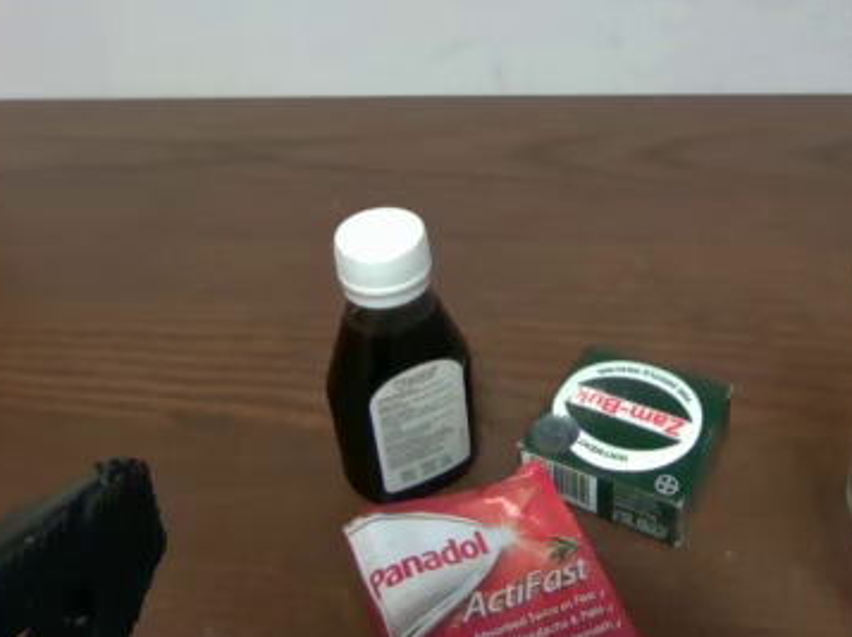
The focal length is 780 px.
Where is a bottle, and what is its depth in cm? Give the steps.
Position in the image: (397, 375)
Edges: (333, 358), (468, 350)
Size in the image = √((468 − 333)² + (358 − 350)²) = 135 px
Real size ≈ 4.8 cm
Depth = focal length × real size ÷ size in the image = 780 × 4.8 ÷ 135 = 27.7 cm
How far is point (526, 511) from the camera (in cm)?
24.8
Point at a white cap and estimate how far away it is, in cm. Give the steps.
Position in the image: (383, 251)
Edges: (383, 208), (383, 306)
Size in the image = 306 − 208 = 98 px
Real size ≈ 3.3 cm
Depth = focal length × real size ÷ size in the image = 780 × 3.3 ÷ 98 = 26.3 cm
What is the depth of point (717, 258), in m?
0.42
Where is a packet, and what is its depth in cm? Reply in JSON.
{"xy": [483, 573], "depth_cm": 22.7}
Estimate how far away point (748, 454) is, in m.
0.31
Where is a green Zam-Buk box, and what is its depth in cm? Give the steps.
Position in the image: (626, 435)
Edges: (552, 404), (709, 468)
Size in the image = √((709 − 552)² + (468 − 404)²) = 170 px
Real size ≈ 6.1 cm
Depth = focal length × real size ÷ size in the image = 780 × 6.1 ÷ 170 = 28.0 cm
